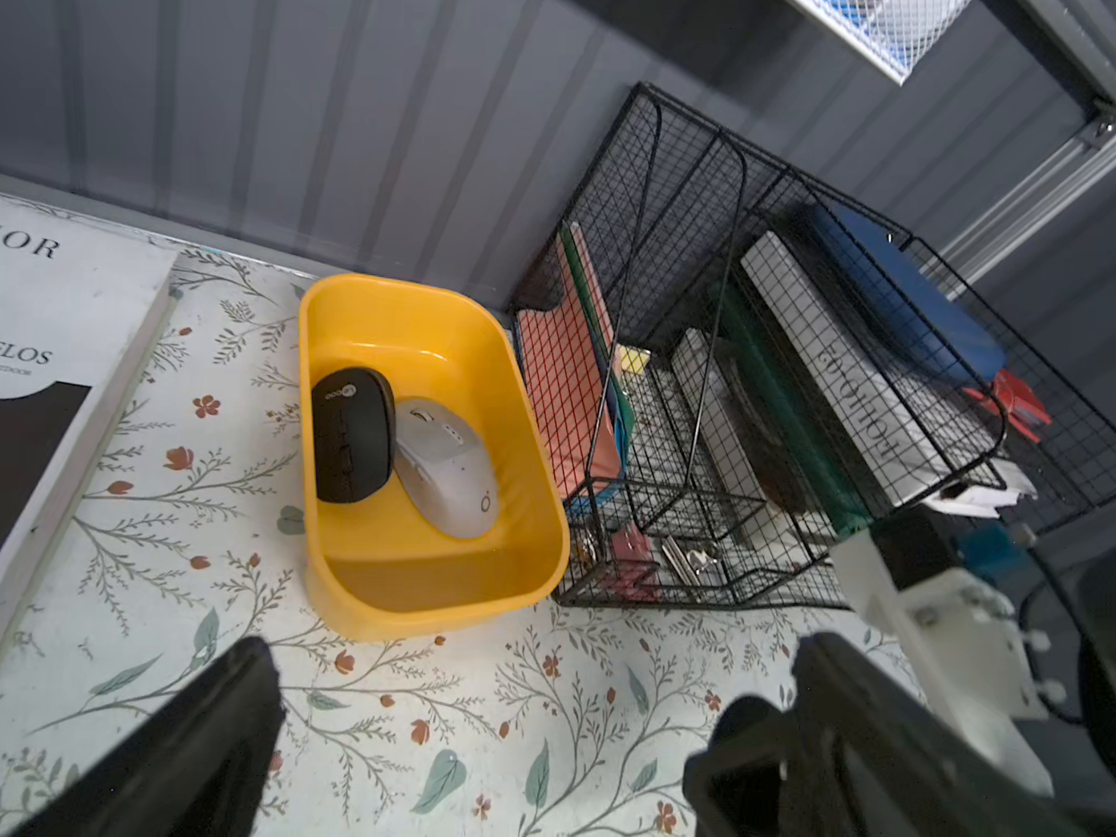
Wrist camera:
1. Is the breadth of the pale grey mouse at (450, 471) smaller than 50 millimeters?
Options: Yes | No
No
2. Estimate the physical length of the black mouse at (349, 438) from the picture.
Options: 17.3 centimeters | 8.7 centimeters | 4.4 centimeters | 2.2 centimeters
8.7 centimeters
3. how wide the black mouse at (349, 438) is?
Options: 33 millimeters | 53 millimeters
53 millimeters
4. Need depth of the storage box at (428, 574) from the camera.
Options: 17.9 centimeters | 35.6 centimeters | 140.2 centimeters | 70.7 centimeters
35.6 centimeters
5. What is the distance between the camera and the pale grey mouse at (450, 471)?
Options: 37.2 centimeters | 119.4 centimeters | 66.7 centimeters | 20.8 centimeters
37.2 centimeters
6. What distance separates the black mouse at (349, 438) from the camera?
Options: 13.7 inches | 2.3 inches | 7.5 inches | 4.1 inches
13.7 inches
